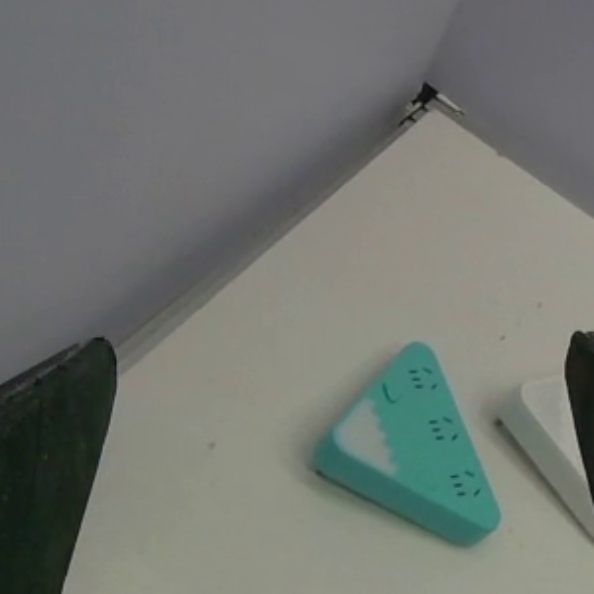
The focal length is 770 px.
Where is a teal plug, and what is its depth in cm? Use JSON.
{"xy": [401, 450], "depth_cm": 52.1}
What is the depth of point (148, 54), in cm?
39.8
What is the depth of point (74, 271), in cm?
47.7
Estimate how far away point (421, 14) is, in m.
0.741
